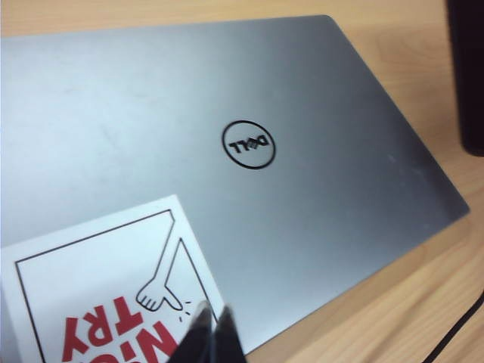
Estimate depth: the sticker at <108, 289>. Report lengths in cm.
16.9
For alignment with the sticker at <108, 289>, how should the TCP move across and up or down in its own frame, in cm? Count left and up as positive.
6.0, -4.8
